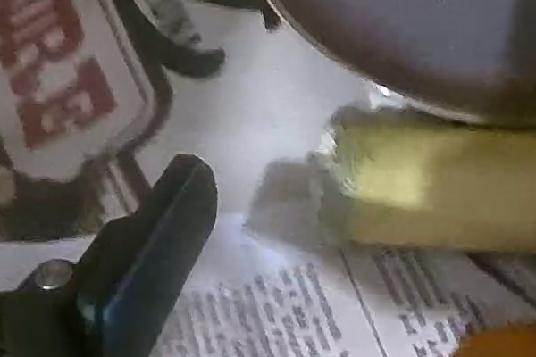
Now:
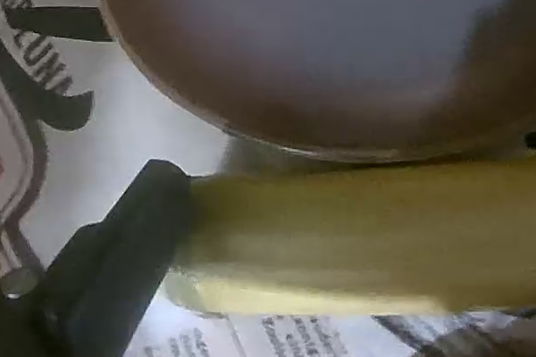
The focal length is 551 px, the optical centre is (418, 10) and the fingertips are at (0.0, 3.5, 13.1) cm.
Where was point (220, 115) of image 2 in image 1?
[369, 76]
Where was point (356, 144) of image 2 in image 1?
[474, 113]
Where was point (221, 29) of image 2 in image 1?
[359, 14]
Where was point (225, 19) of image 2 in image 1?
[361, 7]
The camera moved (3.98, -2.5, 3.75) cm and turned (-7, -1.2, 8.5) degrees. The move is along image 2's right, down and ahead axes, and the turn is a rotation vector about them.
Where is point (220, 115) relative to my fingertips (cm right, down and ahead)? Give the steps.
Match in image 1: (369, 76)
Lens distortion: large, but it has little effect on this depth
Corrected for the turn = (369, 76) rotated by (7, 1.2, -8.5) degrees = (386, 14)
Disparity in x = 386 - 220 = 166 px
Pixels from centre = 386 - 418 = -32 px
Depth = (focal length · move right - pixels from centre · move ahead) / disparity = (551 · 3.98 - (-32) · 3.75) / 166 = (2192.98 - (-120)) / 166 = 2312.98 / 166 = 13.9 cm
Right of the camera ≈ -5.3 cm
Down from the camera ≈ 2.8 cm
From the fingertips = (right, down, depth) - fingertips = (-5.3, 2.8, 13.9) - (0.0, 3.5, 13.1) = (-5.3, -0.7, 0.8) cm
Between the fingers? no
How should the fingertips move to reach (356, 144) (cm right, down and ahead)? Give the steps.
Match in image 1: (474, 113)
Lens distortion: small
Corrected for the turn = (474, 113) rotated by (7, 1.2, -8.5) degrees = (494, 35)
Disparity in x = 494 - 356 = 138 px
Pixels from centre = 494 - 418 = 76 px
Depth = (focal length · move right - pixels from centre · move ahead) / disparity = (551 · 3.98 - 76 · 3.75) / 138 = (2192.98 - 285) / 138 = 1907.98 / 138 = 13.8 cm
Right of the camera = (x - centre x) · depth / focal length = (356 - 418) · 13.8 / 551 = -1.6 cm
Down from the camera = (y - centre y) · depth / focal length = (144 - 10) · 13.8 / 551 = 3.4 cm
From the fingertips = (right, down, depth) - fingertips = (-1.6, 3.4, 13.8) - (0.0, 3.5, 13.1) = (-1.6, -0.1, 0.7) cm
Between the fingers? maybe
